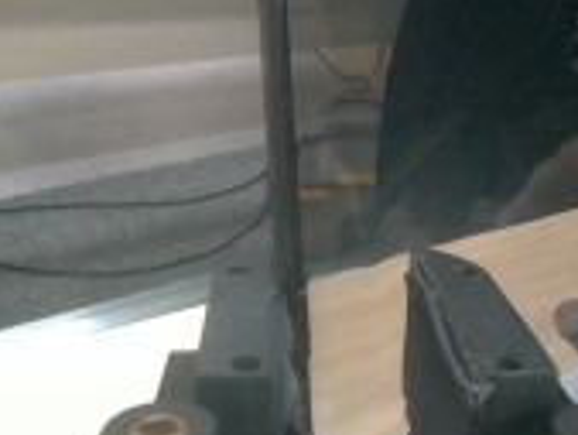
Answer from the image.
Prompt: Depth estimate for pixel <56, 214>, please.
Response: It's 141.9 centimeters away.

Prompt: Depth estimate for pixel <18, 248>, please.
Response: It's 131.5 centimeters away.

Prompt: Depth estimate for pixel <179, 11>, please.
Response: It's 142.5 centimeters away.

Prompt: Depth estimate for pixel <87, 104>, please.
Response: It's 175.3 centimeters away.

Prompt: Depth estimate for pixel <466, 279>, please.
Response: It's 10.4 centimeters away.

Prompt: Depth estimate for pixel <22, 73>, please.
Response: It's 131.2 centimeters away.

